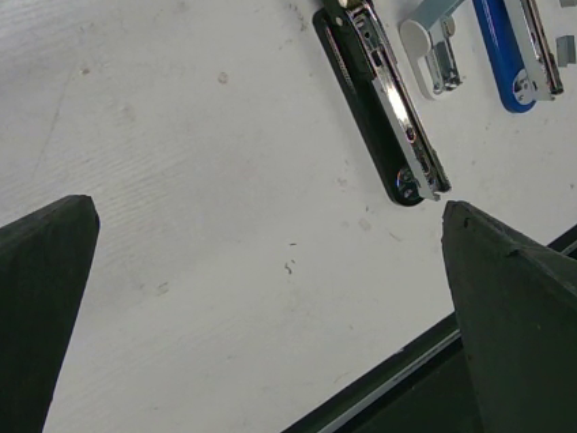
Moving forward 50 cm along where it's aimed, does the hand stay short of the blue stapler at pixel x=525, y=71?
No.
To get my fingers lined up with the blue stapler at pixel x=525, y=71, which way and how far do I move sideways? [centimetres] Just the number. Count left as positive.
-18.0
